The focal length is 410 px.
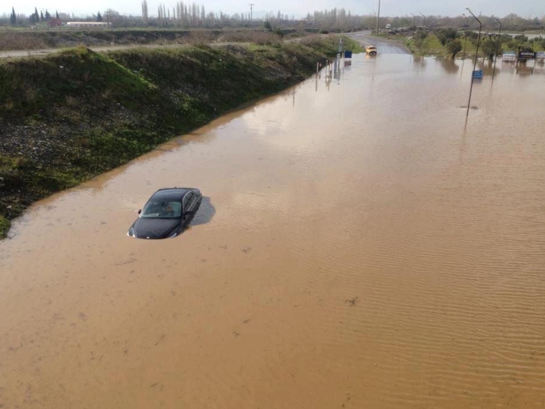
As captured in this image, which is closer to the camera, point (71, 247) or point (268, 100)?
point (71, 247)

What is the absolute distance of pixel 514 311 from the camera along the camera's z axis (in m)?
10.3

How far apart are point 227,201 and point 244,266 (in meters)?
4.66

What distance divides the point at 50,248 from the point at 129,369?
241 inches

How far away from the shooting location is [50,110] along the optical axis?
22193mm

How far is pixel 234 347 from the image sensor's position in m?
9.21

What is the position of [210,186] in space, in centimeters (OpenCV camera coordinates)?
(-268, -78, 1778)

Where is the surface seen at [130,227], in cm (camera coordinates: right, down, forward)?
(-476, 76, 1381)

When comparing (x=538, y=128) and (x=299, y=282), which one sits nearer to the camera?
(x=299, y=282)

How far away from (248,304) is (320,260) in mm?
2947

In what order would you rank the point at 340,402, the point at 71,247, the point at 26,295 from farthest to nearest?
the point at 71,247, the point at 26,295, the point at 340,402

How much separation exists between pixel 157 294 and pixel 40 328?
9.03ft

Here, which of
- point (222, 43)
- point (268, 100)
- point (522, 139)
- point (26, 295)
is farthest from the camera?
point (222, 43)

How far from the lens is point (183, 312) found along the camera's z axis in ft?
33.5

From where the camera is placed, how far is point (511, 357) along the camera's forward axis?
351 inches

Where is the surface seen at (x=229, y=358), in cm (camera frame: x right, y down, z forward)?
(-92, 334, 892)

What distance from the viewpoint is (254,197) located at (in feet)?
54.9

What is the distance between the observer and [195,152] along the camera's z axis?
888 inches

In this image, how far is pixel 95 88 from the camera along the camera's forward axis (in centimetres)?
2585

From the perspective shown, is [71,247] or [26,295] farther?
[71,247]

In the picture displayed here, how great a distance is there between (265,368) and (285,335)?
42.1 inches

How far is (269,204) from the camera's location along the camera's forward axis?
16109 millimetres

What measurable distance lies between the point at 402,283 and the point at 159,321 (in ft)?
21.5
